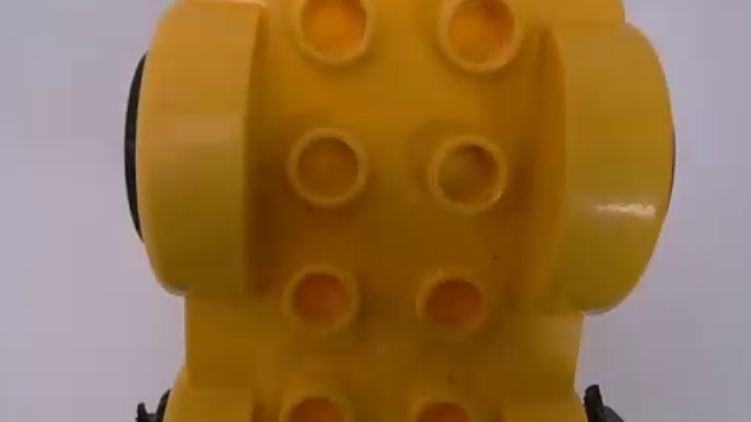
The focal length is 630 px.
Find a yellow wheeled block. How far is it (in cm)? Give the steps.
Position in the image: (406, 159)
Edge pixels: (160, 278), (637, 278)
Span in the image = 637 - 160 = 477 px
Physical span ~ 5.5 cm
Depth = focal length * physical span / span in the image = 630 * 5.5 / 477 = 7.3 cm
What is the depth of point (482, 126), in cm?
7.4
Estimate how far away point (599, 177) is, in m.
0.067
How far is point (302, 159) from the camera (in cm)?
7.4
